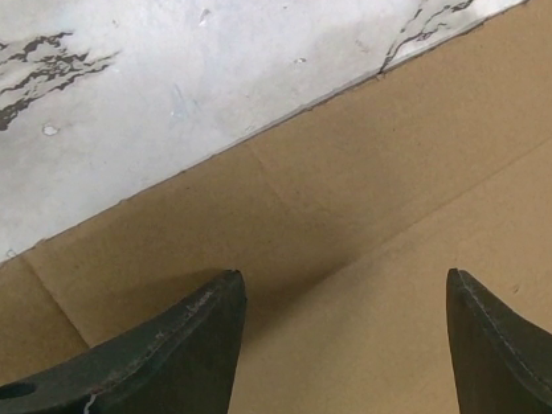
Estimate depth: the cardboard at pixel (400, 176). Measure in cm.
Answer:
approximately 16.8 cm
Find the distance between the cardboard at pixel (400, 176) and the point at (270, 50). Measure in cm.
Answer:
approximately 5.3 cm
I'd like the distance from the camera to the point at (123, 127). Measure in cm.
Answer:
approximately 13.8 cm
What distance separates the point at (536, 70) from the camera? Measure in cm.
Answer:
approximately 17.6 cm
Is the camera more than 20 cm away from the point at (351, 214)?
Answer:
no
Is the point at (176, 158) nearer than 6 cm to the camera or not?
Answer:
no
